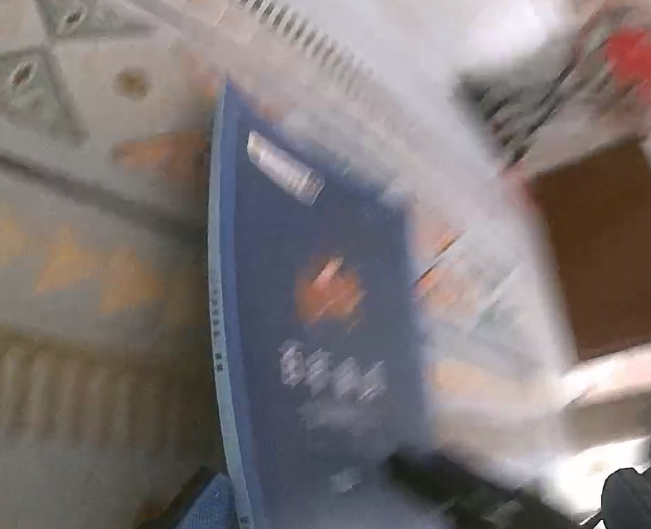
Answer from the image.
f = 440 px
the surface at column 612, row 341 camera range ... 0.516 meters
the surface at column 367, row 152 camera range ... 0.307 meters
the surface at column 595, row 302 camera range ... 0.554 meters
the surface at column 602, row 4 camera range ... 0.448 meters
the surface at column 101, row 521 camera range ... 0.108 meters
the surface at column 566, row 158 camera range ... 0.696 meters
